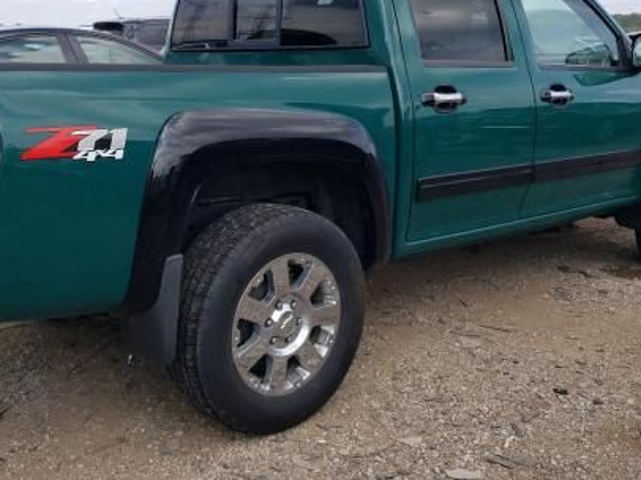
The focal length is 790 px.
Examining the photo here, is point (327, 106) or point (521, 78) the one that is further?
point (521, 78)

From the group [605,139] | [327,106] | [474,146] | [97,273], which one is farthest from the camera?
[605,139]

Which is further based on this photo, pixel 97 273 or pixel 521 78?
pixel 521 78

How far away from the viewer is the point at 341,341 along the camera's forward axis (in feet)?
9.84

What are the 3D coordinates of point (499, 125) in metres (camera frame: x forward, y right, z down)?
(3.60, 0.80, -0.52)

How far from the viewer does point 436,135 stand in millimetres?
3309

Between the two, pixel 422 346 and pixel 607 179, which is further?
pixel 607 179

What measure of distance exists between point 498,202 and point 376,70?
3.39ft

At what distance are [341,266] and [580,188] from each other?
189cm

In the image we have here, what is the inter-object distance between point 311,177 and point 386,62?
56 centimetres

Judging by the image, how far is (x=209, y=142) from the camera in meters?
2.50

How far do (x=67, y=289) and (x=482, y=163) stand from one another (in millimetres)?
1978

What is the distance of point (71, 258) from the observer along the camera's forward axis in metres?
2.30

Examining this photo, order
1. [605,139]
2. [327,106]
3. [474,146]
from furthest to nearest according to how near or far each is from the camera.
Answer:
[605,139], [474,146], [327,106]

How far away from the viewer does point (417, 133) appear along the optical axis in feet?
10.6

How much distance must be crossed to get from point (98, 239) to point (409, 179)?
1.41 meters

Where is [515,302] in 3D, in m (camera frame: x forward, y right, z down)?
(4.37, 1.05, 0.33)

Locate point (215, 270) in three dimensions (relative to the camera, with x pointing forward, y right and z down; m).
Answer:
(2.60, -0.35, 0.10)

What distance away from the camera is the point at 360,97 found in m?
3.01

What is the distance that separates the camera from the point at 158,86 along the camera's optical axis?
7.88 feet

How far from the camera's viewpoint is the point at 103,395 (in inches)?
125

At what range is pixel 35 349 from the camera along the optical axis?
357 cm

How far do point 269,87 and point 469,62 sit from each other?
117 cm
